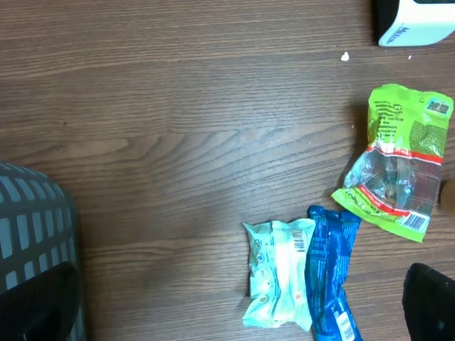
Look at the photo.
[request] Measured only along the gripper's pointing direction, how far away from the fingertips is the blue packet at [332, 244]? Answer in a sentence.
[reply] That'd be 212 millimetres.
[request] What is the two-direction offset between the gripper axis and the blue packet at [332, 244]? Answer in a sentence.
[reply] The gripper should go 110 millimetres to the right and 161 millimetres down.
